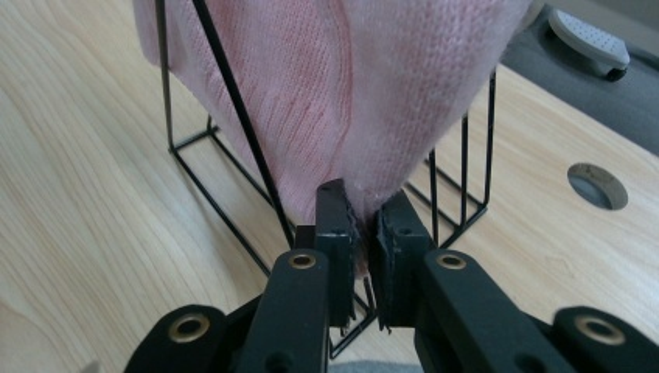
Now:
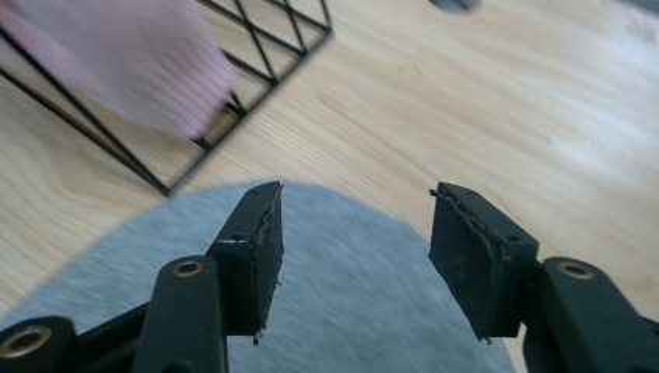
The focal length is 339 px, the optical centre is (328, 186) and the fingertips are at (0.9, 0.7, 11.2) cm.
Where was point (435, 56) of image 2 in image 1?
[583, 254]
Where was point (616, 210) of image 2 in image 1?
out of view
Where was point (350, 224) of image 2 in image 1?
out of view
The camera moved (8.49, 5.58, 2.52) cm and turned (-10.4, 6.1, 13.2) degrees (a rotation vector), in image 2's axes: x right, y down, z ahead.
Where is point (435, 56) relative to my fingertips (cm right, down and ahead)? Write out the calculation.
Match in image 1: (583, 254)
Lens distortion: small
Without the rotation = (583, 254) rotated by (10.4, -6.1, -13.2) degrees = (531, 138)
Parallax in x = 531 - 435 = 96 px
Pixels from centre = 531 - 328 = 203 px
Depth = (focal length × move right - pixels from centre × move ahead) / parallax = (339 × 8.49 - 203 × 2.52) / 96 = (2878.11 - 511.56) / 96 = 2366.55 / 96 = 24.7 cm
Right of the camera = (x - centre x) × depth / focal length = (435 - 328) × 24.7 / 339 = 7.8 cm
Down from the camera = (y - centre y) × depth / focal length = (56 - 186) × 24.7 / 339 = -9.5 cm
From the fingertips = (right, down, depth) - fingertips = (7.8, -9.5, 24.7) - (0.9, 0.7, 11.2) = (6.9, -10.2, 13.5) cm
Between the fingers? no
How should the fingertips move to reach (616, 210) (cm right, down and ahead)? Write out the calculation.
Match in image 1: out of view, so can't triangulate
Estimated depth ≈ 20.0 cm
Right of the camera ≈ 17.2 cm
Down from the camera ≈ 1.5 cm
From the fingertips = (right, down, depth) - fingertips = (17.2, 1.5, 20.0) - (0.9, 0.7, 11.2) = (16.3, 0.8, 8.8) cm
Between the fingers? no
